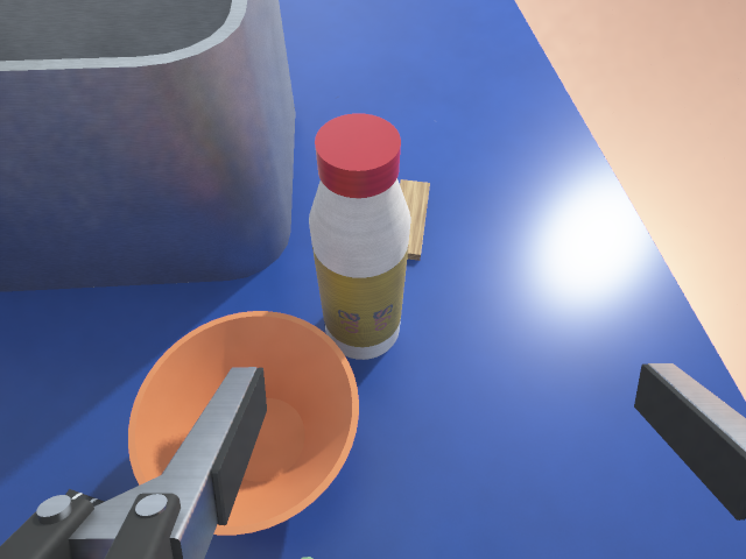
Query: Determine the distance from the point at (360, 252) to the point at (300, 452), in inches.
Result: 4.2
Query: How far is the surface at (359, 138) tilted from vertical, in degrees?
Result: 90
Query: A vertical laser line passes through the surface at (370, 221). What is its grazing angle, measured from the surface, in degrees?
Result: 17
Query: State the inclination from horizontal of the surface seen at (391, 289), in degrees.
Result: 90
